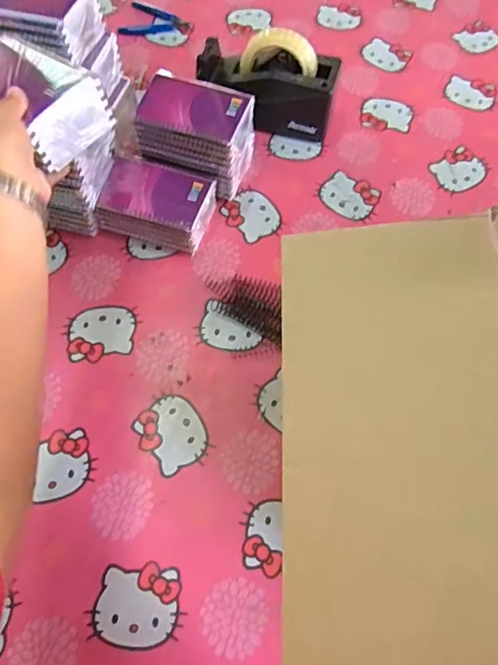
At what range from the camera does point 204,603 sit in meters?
0.507

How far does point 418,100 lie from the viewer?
82.1 centimetres

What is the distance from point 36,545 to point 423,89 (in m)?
0.832

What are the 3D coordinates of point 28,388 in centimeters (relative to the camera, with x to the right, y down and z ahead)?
(-15.2, 3.9, 36.1)

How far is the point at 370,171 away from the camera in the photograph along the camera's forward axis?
0.753 m

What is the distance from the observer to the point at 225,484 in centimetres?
55.6

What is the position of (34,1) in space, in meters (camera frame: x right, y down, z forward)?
(-0.226, -0.348, 0.550)

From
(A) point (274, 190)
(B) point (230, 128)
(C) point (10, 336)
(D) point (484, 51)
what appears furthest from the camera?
(D) point (484, 51)

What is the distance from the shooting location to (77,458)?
567 mm

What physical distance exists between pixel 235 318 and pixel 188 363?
8.1cm

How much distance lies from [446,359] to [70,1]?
1.771 ft

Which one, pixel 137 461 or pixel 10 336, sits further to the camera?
pixel 137 461

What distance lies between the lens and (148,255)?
2.258 ft

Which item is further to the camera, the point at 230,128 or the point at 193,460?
the point at 230,128

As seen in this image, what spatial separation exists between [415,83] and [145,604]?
2.708ft

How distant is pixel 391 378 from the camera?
29.3 centimetres

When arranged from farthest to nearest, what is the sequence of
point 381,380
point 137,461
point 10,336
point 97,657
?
point 137,461 > point 97,657 > point 10,336 > point 381,380

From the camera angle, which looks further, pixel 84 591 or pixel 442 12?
pixel 442 12

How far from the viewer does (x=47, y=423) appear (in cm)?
57.8

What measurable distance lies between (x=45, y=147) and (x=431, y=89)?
63.5 centimetres

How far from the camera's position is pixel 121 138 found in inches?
27.82

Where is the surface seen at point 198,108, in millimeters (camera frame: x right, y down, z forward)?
(-62, -276, 643)

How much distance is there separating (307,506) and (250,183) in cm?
55.1
